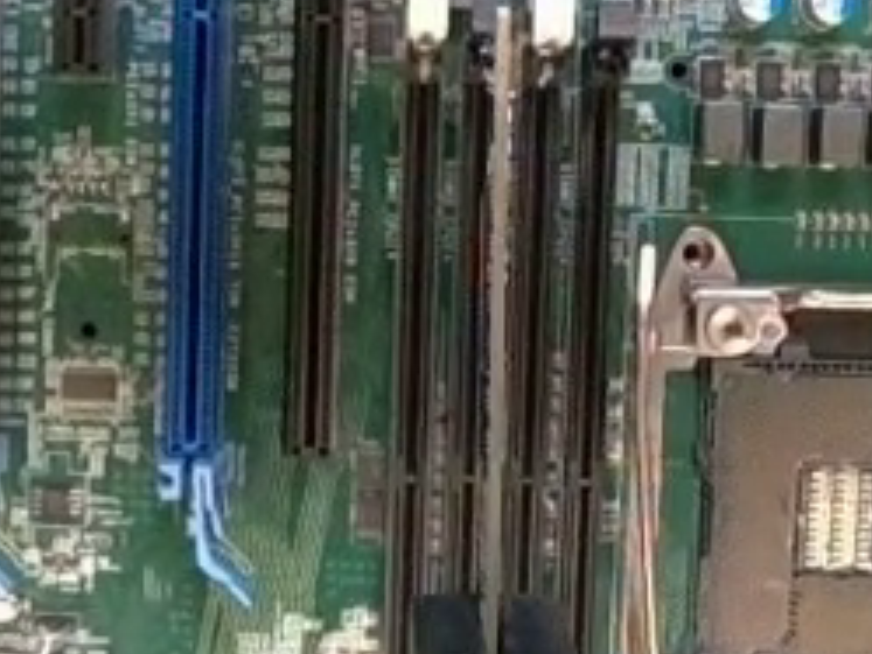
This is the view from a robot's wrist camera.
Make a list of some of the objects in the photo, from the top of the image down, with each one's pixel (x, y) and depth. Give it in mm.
- black PCIe slot: [604, 71]; 228 mm
- black PCIe slot: [541, 106]; 236 mm
- black PCIe slot: [453, 557]; 243 mm

